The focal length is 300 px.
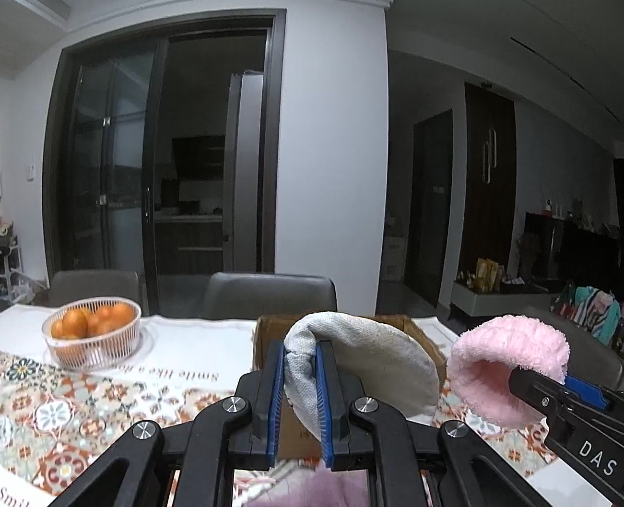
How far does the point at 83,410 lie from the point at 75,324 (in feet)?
0.731

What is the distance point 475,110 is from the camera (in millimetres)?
2249

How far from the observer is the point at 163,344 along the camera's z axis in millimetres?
585

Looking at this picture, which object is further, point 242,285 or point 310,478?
point 242,285

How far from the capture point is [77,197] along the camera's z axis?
56.81 inches

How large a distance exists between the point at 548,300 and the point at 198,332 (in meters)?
3.158

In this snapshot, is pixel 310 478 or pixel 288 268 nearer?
pixel 310 478

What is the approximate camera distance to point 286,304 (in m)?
0.788

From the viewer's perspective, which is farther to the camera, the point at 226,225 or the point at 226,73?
the point at 226,73

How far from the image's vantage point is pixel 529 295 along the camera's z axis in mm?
2222

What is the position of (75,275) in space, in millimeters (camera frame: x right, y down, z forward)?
(-740, 55, 706)

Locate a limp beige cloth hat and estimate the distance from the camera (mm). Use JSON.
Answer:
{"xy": [370, 370], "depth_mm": 129}

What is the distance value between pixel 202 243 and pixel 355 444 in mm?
3520

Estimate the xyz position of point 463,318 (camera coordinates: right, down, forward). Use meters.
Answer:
(1.388, 0.571, 2.393)

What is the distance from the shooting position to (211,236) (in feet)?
10.931

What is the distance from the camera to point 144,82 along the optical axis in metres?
1.367

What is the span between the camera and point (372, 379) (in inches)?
5.22

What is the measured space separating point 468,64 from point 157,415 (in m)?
2.993
